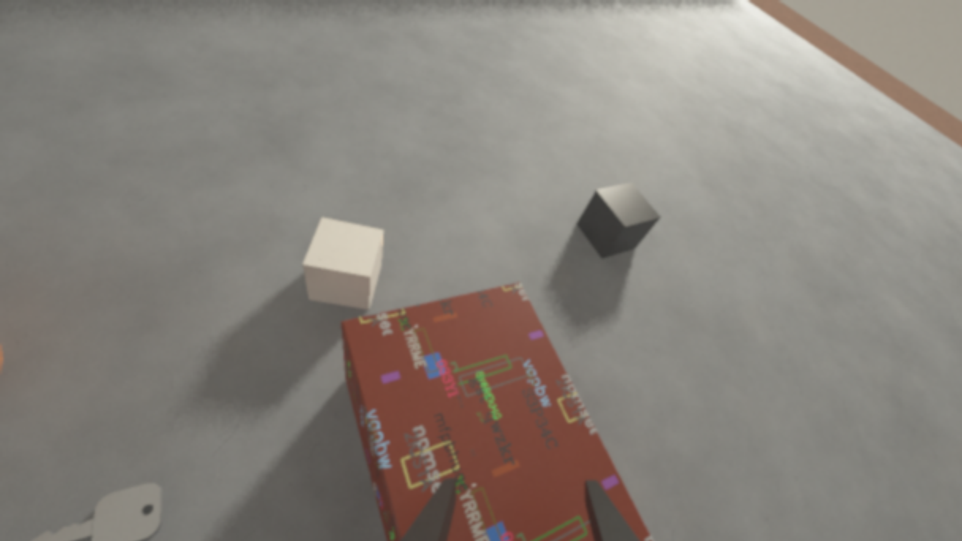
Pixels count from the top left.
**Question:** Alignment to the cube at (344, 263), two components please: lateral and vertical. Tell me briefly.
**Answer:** Approximately 9.4 cm left and 7.2 cm up.

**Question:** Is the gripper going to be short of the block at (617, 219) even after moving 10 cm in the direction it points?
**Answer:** Yes

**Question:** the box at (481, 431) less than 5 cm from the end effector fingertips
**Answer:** Yes

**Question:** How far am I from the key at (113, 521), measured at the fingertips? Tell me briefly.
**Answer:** Close to 16.2 cm.

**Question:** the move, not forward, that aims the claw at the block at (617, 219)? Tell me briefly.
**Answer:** Just 7.0 cm right and 9.8 cm up.

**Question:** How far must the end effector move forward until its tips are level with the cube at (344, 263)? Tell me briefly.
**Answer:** 8.6 cm ahead.

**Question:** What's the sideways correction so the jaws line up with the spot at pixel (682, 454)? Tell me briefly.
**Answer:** It's 9.7 cm right.

